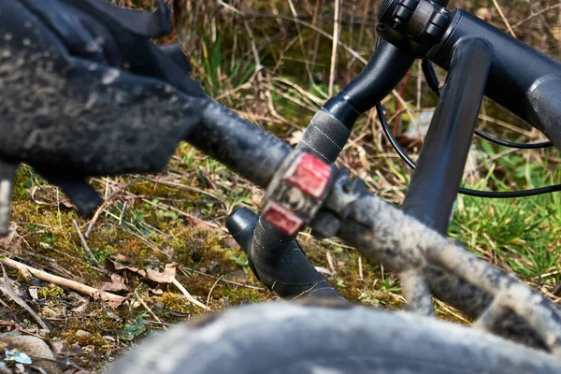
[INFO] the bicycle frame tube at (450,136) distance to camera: 100 centimeters
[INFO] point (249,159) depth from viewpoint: 92 centimeters
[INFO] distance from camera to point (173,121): 92 centimeters
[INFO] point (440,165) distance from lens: 97 centimeters
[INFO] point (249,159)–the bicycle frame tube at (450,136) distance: 19 centimeters
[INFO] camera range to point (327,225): 90 centimeters
